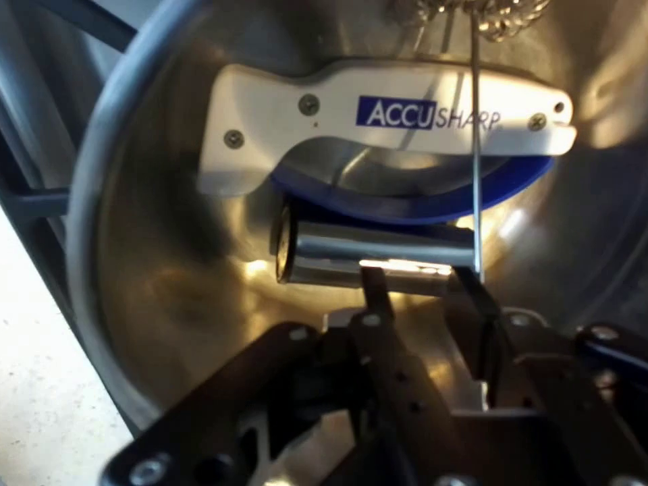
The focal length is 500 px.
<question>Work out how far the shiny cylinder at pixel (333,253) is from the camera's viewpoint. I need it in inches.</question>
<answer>7.5 in, roughly.</answer>
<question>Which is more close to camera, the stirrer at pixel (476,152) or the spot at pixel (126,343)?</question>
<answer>The spot at pixel (126,343) is the nearer one.</answer>
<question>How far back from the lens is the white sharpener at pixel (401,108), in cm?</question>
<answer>Depth: 17.5 cm.</answer>
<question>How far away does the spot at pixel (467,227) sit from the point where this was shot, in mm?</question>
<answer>It's about 211 mm away.</answer>
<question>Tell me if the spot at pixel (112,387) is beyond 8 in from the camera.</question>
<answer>Nope</answer>
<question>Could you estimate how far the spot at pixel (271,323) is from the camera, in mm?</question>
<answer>It's roughly 197 mm from the lens.</answer>
